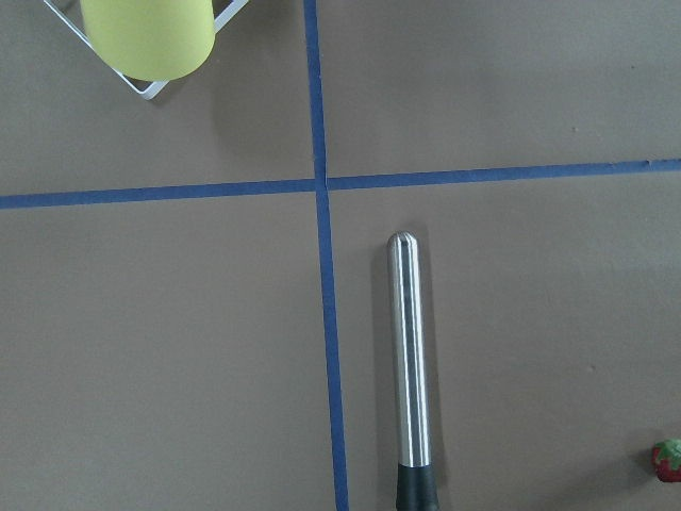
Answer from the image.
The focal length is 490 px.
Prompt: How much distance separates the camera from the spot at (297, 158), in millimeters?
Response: Around 383 mm.

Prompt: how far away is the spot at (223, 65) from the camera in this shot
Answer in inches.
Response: 15.0 in, roughly.

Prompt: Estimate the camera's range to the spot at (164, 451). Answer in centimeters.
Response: Depth: 37.3 cm.

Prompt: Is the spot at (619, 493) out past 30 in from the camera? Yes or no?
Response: no

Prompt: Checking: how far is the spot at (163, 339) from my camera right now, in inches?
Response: Somewhere near 14.8 in.

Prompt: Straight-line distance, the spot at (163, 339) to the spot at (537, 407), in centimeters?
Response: 29.5 cm or so.

